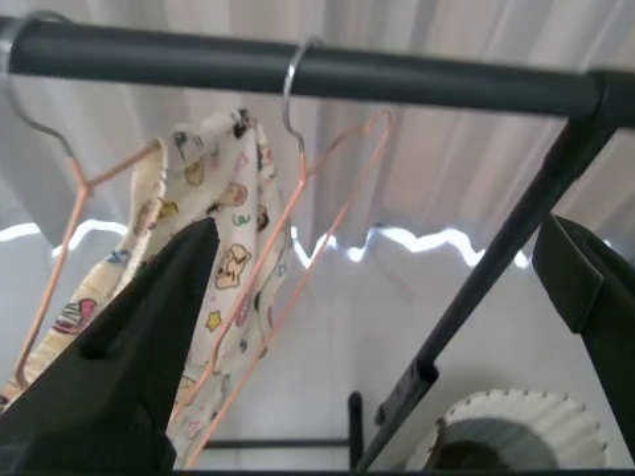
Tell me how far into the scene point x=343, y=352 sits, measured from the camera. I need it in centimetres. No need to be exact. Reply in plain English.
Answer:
Approximately 125 cm.
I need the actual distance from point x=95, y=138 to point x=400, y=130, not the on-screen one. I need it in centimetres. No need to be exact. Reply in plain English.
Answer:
My estimate is 74 cm.
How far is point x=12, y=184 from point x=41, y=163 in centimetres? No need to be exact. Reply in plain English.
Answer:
It's about 12 cm.
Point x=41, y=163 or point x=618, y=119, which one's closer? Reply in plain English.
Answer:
Closer: point x=618, y=119
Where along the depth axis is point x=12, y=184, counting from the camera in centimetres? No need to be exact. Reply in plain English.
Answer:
The depth is 119 cm.
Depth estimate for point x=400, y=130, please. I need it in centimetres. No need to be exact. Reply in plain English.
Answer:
104 cm or so.
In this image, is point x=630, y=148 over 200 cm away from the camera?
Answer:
No.
